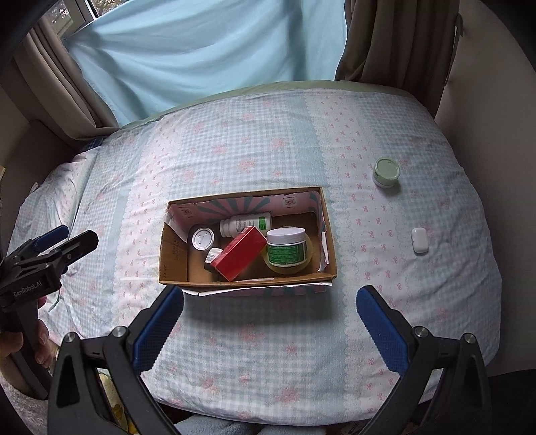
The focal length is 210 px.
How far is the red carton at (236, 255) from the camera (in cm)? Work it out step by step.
Actual size ≈ 10.5 cm
Edges: (219, 273), (260, 232)
Apparent size = √((260 - 219)² + (273 - 232)²) = 58 px
Depth = focal length × actual size / apparent size = 210 × 10.5 / 58 = 38.0 cm
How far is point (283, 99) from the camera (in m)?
0.60
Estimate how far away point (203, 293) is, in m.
0.33
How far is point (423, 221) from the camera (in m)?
0.40
